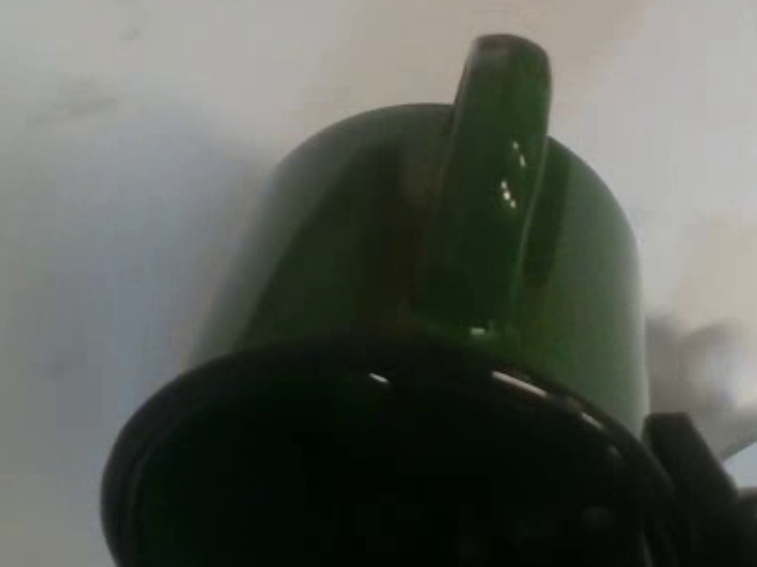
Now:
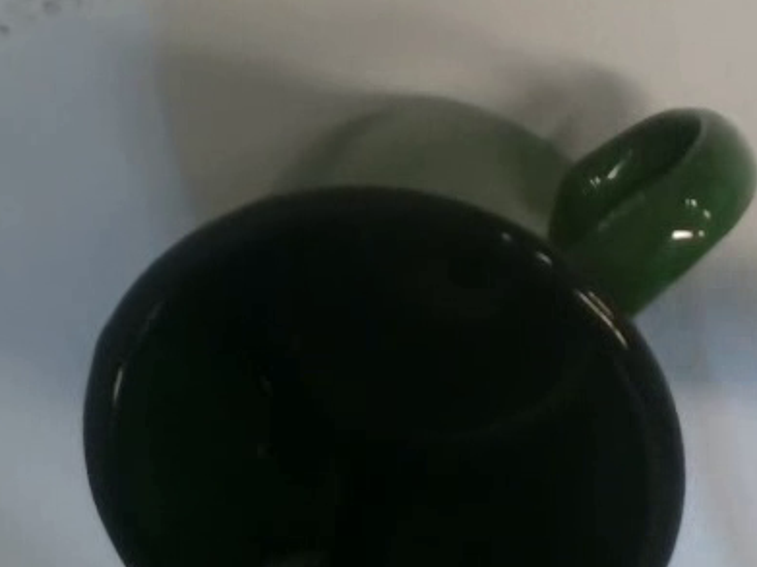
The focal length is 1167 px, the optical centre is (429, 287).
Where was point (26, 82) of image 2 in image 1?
[73, 133]
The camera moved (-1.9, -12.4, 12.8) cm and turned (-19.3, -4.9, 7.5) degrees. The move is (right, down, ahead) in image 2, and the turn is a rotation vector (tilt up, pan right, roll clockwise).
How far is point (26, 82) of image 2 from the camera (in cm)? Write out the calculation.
In image 1: (73, 133)
Lens distortion: small
Corrected for the turn = (73, 133) rotated by (19.3, 4.9, -7.5) degrees = (105, -245)
Disparity in y = -245 - 82 = -327 px
Pixels from centre = -245 - 287 = -532 px
Depth = (focal length · move down - pixels from centre · move ahead) / disparity = (1167 · (-12.4) - (-532) · 12.8) / (-327) = (-14470.8 - (-6809.6)) / (-327) = -7661.2 / (-327) = 23.4 cm
